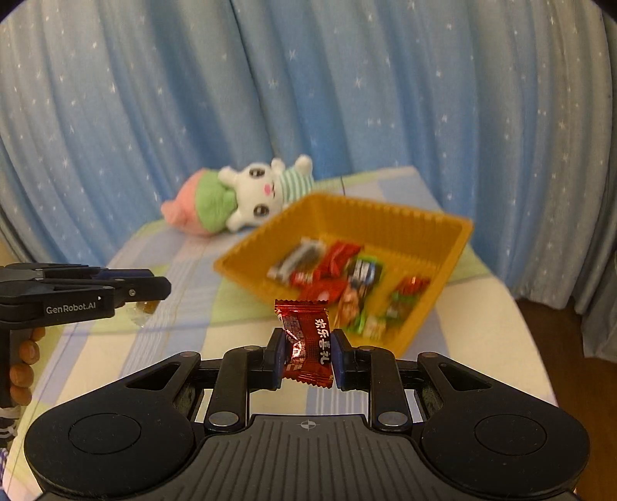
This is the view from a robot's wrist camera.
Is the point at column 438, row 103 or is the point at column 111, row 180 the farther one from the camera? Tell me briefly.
The point at column 111, row 180 is further away.
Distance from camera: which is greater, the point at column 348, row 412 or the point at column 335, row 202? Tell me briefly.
The point at column 335, row 202.
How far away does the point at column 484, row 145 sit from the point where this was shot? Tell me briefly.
The point at column 484, row 145 sits about 649mm away.
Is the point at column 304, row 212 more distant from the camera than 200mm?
Yes.
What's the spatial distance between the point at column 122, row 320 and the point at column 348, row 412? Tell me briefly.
approx 432mm
